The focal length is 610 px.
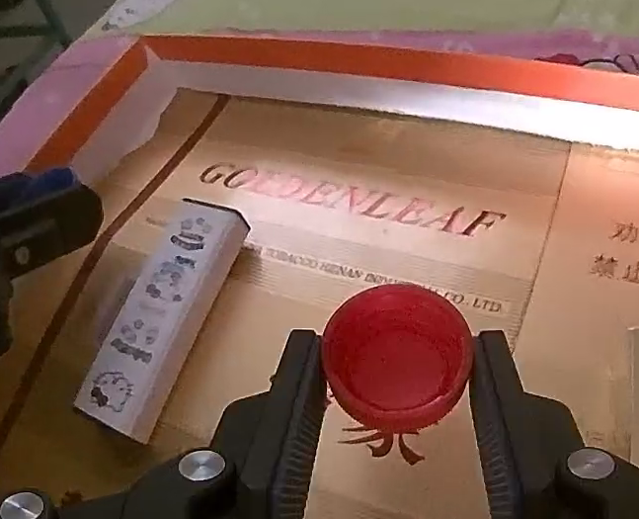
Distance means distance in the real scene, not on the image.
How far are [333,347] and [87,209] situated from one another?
10.6 centimetres

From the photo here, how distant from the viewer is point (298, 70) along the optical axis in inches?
8.93

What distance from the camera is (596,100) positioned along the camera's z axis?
17.5 cm

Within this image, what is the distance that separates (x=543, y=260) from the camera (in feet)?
0.559

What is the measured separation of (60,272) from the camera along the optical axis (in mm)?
217

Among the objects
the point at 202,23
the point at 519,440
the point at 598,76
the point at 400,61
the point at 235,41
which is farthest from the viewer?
the point at 202,23

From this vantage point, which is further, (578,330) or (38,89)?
(38,89)

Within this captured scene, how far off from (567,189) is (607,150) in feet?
0.076

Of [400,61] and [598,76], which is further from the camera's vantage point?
[400,61]

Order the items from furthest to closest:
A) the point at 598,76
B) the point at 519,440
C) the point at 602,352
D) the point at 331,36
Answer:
the point at 331,36 → the point at 598,76 → the point at 602,352 → the point at 519,440

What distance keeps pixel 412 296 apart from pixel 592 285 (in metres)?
0.070

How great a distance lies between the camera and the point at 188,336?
179mm

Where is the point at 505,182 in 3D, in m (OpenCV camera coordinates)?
(0.060, -0.025, 0.192)

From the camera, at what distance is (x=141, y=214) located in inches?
8.83

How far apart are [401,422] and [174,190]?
0.147 m

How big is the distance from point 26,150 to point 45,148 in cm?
7.1

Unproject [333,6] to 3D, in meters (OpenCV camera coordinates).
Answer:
(0.005, -0.127, 0.290)

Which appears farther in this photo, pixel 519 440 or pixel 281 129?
pixel 281 129

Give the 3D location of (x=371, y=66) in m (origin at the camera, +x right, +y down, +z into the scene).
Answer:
(0.018, -0.068, 0.209)

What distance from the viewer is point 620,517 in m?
0.062

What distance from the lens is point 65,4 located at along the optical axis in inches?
77.76

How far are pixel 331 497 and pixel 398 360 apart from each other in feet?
0.171

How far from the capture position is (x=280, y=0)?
0.307 m
